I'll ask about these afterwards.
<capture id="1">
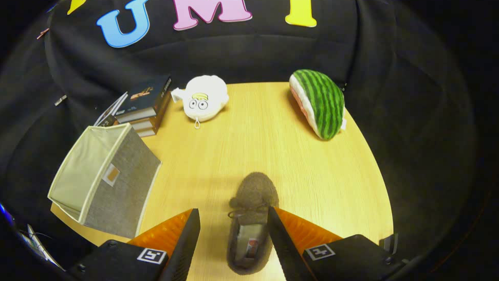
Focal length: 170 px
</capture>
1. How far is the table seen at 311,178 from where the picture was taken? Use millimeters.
approximately 370 mm
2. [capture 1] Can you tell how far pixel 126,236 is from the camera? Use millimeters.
approximately 241 mm
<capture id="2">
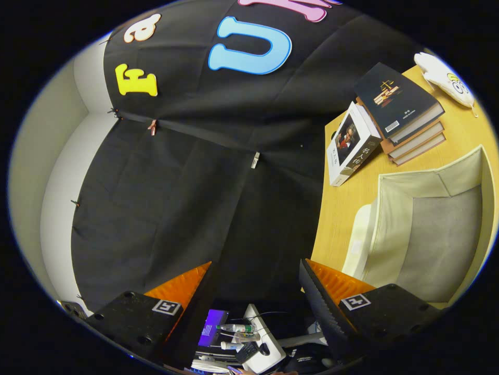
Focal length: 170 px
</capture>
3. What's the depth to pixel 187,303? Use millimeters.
approximately 68 mm
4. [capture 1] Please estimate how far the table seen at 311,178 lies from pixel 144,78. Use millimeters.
approximately 925 mm
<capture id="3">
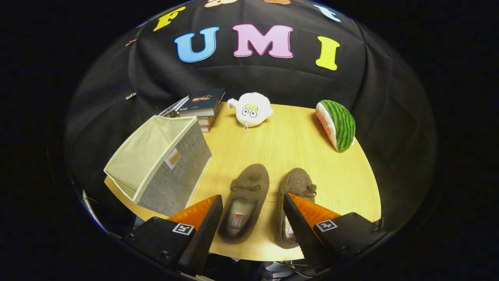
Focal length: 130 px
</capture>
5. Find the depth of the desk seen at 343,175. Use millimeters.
approximately 329 mm
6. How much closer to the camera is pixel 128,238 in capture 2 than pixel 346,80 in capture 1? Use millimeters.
133 mm
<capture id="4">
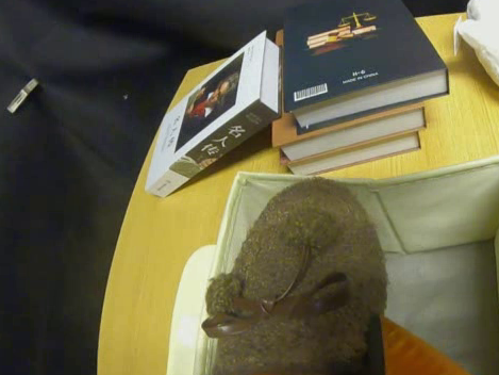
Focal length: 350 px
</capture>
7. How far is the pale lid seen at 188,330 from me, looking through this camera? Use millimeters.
approximately 421 mm
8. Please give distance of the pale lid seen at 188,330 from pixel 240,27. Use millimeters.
approximately 638 mm
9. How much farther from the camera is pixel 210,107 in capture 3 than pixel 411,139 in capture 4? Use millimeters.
86 mm
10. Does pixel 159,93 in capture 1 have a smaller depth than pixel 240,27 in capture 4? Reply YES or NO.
YES
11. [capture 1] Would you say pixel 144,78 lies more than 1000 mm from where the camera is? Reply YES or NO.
NO
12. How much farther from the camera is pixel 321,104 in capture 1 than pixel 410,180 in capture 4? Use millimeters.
214 mm
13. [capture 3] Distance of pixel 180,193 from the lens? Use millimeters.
approximately 257 mm
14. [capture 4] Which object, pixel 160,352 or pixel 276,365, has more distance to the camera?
pixel 160,352
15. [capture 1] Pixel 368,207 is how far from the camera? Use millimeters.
approximately 291 mm
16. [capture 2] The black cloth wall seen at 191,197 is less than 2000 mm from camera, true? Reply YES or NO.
YES
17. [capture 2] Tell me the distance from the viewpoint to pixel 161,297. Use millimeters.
approximately 70 mm
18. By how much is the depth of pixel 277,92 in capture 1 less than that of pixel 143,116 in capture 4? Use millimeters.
240 mm
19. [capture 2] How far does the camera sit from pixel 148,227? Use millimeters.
approximately 761 mm
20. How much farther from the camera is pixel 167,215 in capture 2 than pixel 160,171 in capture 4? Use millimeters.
285 mm
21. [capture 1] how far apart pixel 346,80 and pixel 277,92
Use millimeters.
approximately 545 mm
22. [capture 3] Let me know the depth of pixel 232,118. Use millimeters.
approximately 599 mm
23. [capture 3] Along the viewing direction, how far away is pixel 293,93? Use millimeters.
approximately 757 mm
